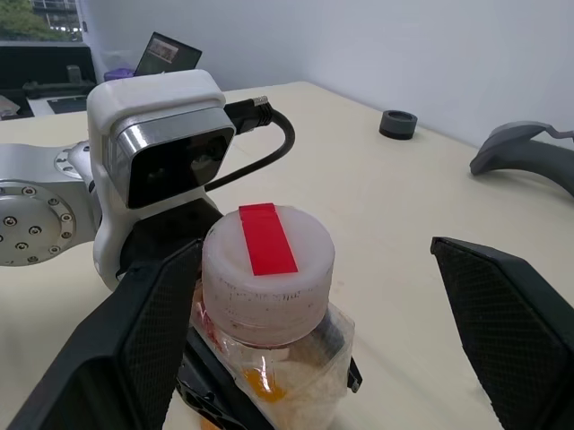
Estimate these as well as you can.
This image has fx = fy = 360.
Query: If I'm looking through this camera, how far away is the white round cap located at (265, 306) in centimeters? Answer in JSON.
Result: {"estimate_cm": 9.3}
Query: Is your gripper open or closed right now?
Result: It's open.
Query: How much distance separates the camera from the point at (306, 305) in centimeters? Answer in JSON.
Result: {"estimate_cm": 9.7}
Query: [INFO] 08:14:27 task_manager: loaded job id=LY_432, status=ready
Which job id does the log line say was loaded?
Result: LY_432
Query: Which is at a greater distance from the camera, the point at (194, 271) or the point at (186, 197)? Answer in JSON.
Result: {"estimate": "point at (186, 197)"}
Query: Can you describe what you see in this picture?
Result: Dark gripper fingers reach in from both sides over a pale table, where a white robot arm with a camera stands beside a white round lid with a red strip on it, with a roll of black tape and a grey curved object further back.
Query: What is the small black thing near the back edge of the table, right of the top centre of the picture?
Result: A roll of black tape
